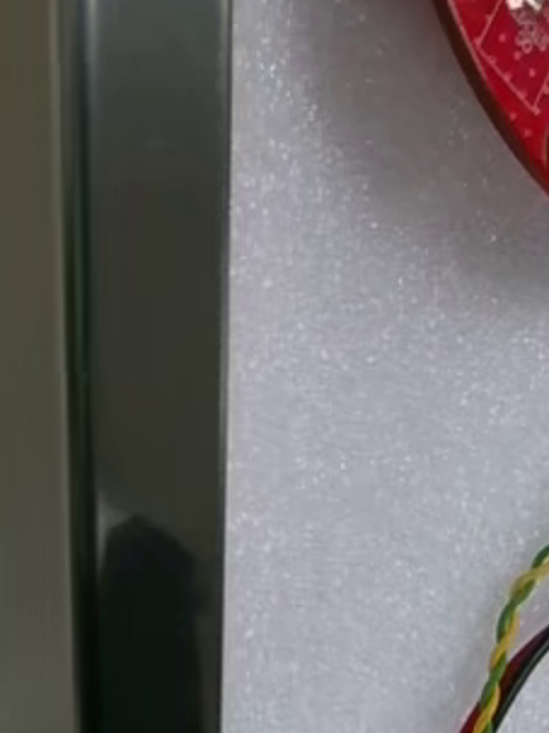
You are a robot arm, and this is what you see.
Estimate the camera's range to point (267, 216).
About 0.121 meters
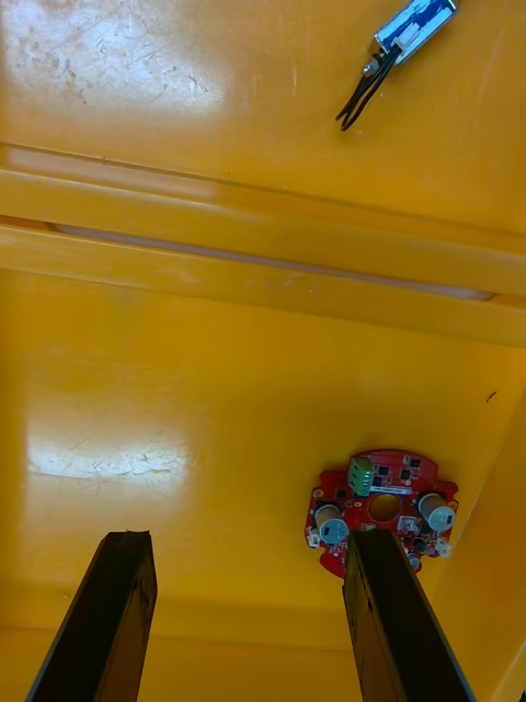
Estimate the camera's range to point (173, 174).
About 0.194 meters
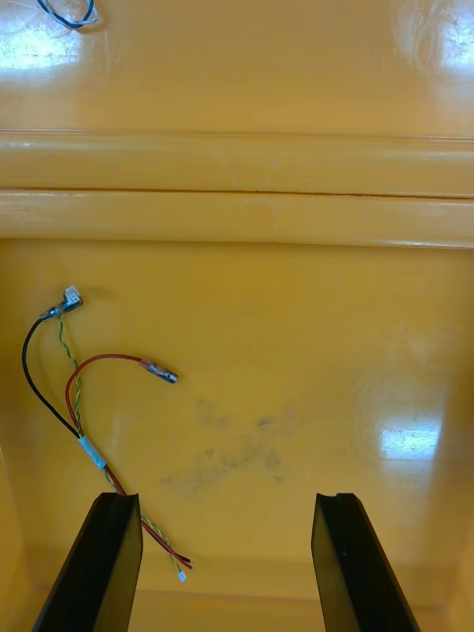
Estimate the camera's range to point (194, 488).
About 0.243 meters
